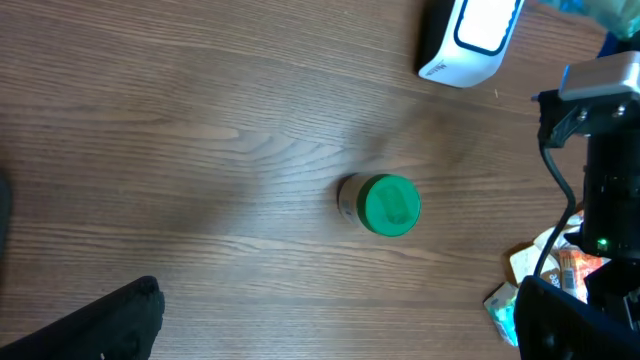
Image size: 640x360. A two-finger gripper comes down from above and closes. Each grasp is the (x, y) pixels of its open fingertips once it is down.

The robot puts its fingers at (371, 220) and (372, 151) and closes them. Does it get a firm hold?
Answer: No

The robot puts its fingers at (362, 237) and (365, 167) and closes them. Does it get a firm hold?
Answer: Yes

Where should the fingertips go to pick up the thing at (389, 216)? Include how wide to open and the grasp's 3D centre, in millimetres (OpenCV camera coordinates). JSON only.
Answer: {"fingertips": [[372, 240], [387, 166]], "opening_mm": 86, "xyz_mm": [66, 25, 367]}

